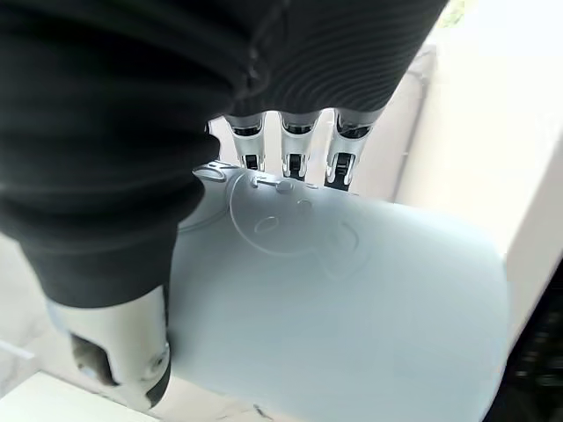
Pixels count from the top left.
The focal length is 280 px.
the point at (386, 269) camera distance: 4.1 inches.
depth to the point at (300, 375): 3.9 inches.
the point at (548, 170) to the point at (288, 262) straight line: 10.1 inches.
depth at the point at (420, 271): 4.1 inches.
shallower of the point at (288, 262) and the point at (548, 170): The point at (288, 262).
